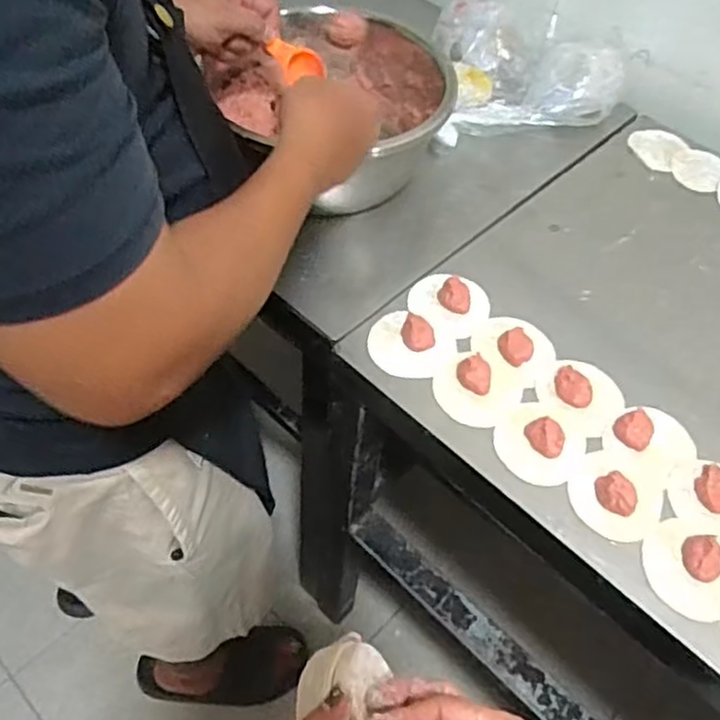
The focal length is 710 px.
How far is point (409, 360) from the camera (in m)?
0.678
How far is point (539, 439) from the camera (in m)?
0.628
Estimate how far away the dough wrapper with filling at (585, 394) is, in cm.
67.4
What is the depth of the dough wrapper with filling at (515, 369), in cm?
69.8
